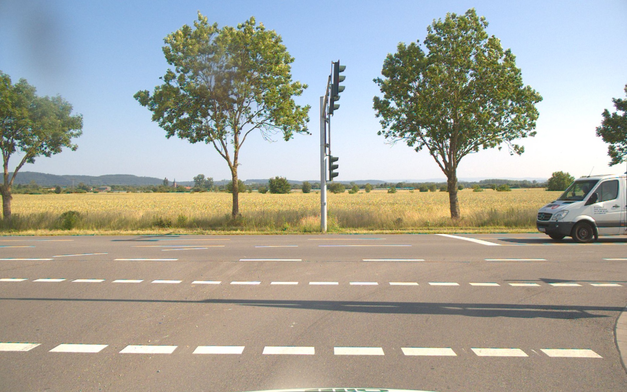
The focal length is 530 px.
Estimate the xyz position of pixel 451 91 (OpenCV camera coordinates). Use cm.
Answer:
(778, -562, 3083)

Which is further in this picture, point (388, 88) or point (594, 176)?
point (388, 88)

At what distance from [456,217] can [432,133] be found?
17.6 feet

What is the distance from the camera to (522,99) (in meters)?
32.3

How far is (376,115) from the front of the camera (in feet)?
116

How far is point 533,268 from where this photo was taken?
440 inches

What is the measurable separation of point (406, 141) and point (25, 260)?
1158 inches

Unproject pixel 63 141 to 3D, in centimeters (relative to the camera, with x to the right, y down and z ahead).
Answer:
(-1800, -344, 3723)

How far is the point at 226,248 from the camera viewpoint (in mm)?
15972

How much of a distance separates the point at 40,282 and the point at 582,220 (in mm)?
16548

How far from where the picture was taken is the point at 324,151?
25.0 m

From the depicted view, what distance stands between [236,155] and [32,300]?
1022 inches

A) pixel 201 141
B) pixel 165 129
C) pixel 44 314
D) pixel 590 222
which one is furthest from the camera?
pixel 201 141

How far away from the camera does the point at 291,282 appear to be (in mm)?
9295

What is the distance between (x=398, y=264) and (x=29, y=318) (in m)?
7.62

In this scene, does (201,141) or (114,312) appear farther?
(201,141)

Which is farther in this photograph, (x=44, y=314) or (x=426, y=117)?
(x=426, y=117)

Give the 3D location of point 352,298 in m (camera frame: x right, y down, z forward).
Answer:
(0.51, 1.49, 7.84)

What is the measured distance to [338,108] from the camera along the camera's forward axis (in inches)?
880

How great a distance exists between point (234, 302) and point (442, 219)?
2795 centimetres

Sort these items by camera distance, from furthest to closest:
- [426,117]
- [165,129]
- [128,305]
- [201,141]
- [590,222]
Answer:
[201,141]
[165,129]
[426,117]
[590,222]
[128,305]

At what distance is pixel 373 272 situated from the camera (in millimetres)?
10471

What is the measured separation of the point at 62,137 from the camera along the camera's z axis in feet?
112
